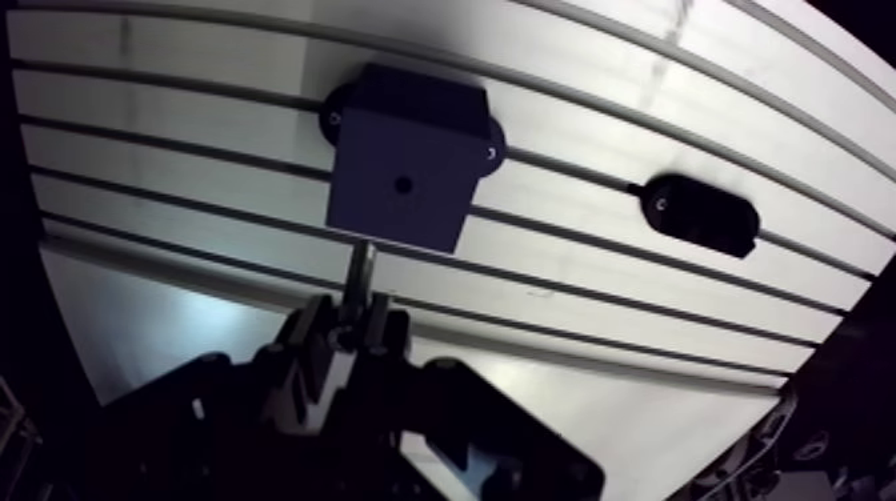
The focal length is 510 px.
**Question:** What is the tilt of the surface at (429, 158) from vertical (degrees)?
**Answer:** 88°

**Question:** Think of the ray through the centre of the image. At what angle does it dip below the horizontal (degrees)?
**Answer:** 51°

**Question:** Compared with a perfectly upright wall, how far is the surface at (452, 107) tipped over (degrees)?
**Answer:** 0°

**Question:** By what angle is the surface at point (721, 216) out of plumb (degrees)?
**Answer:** 21°

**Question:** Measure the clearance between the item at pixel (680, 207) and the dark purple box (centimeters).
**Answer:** 12.7 cm

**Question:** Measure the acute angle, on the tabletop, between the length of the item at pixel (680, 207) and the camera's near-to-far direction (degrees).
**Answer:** 89°

